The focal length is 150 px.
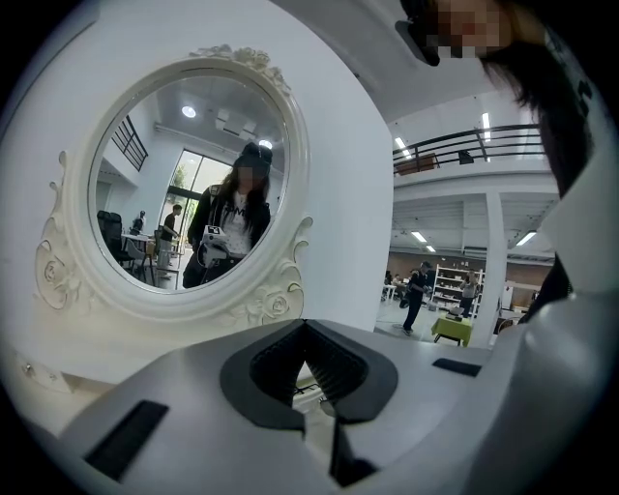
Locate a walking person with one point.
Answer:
(417, 291)

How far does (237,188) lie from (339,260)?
37.3 centimetres

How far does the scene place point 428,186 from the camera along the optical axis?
6.845 ft

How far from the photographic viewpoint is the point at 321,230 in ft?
1.395

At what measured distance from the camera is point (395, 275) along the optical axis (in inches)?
206.38

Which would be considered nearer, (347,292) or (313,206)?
(313,206)

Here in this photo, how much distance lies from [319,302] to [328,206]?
0.300m

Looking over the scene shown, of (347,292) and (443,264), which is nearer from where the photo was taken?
(347,292)

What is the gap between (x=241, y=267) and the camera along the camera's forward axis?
0.922 feet

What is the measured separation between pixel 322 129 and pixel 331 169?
143mm

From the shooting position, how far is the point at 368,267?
616 mm

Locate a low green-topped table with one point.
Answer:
[453,329]

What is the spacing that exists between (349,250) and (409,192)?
2.841 metres

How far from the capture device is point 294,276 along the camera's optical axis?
1.157 ft

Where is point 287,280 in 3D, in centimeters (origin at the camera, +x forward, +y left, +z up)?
(34.2, 5.1, -8.1)

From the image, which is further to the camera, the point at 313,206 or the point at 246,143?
the point at 313,206

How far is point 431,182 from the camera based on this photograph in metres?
2.034

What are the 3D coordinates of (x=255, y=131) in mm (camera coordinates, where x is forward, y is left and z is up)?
(297, 133, 292)

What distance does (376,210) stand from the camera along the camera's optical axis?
2.109ft
